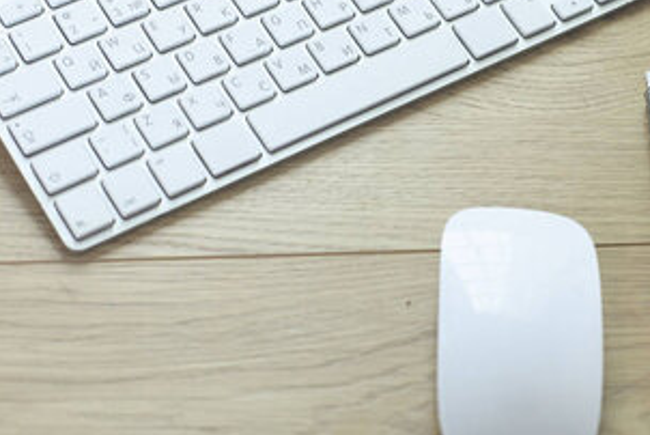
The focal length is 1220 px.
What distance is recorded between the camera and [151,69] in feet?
2.26

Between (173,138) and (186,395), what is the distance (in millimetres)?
140

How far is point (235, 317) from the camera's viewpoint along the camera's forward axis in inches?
25.2

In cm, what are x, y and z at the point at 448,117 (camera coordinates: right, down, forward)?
(7, -6, 70)

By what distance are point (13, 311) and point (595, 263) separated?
11.6 inches

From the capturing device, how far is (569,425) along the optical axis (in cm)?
58

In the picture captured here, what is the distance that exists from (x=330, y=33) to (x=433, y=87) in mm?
68

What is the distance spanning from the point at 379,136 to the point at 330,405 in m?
0.16

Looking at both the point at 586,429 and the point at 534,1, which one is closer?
the point at 586,429

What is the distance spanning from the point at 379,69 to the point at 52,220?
0.20 meters

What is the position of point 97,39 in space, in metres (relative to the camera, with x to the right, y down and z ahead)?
(-0.13, -0.10, 0.70)

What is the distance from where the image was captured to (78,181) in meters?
0.66

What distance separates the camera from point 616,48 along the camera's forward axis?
0.73 m

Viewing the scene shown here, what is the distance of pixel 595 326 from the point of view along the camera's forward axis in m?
0.59

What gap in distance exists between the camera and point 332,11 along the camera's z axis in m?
0.71

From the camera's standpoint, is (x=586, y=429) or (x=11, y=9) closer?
(x=586, y=429)

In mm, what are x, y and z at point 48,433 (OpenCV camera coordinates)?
(-131, 103, 607)

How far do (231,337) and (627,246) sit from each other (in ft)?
0.72

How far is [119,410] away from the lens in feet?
2.01

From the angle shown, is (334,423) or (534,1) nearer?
(334,423)

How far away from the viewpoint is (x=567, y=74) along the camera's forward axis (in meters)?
0.72
